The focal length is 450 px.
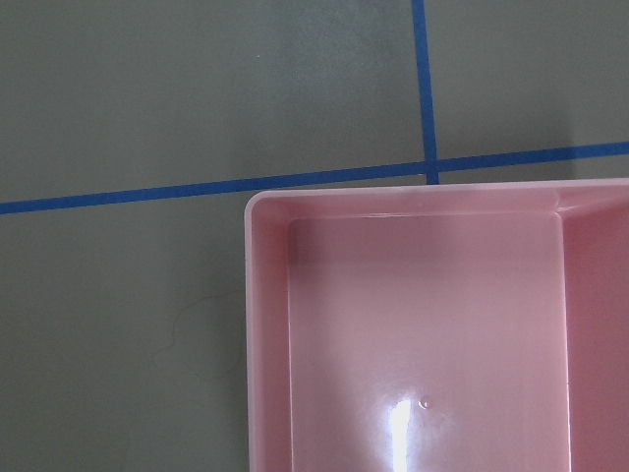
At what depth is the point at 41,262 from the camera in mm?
407

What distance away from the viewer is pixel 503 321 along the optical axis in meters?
0.368

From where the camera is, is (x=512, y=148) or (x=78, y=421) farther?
(x=78, y=421)

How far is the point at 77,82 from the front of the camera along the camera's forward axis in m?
0.408

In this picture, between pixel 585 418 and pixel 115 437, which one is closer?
pixel 585 418

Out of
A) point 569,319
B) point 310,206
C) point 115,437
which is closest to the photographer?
point 310,206

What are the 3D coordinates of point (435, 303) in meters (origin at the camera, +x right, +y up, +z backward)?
(0.099, -0.057, -0.373)

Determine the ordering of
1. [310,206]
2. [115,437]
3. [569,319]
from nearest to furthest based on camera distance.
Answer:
[310,206], [569,319], [115,437]

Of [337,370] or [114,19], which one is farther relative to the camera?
[114,19]

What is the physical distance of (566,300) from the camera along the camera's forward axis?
1.194 ft

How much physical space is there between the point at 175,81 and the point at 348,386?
0.303 m

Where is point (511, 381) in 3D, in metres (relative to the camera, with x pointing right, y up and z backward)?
(0.158, -0.118, -0.367)

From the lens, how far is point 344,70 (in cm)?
38.7

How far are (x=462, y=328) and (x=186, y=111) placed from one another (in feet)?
0.980

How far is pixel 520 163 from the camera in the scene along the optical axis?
0.373m

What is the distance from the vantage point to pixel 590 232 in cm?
33.0

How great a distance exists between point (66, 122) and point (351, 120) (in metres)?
0.255

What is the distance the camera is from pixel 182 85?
39.9cm

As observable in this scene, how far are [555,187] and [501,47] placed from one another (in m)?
0.163

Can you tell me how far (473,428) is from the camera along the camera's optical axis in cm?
36.9

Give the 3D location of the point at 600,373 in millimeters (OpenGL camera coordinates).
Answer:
(204, -99, -324)

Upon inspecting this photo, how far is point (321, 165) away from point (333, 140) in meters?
0.024

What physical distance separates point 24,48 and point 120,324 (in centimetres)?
26.8
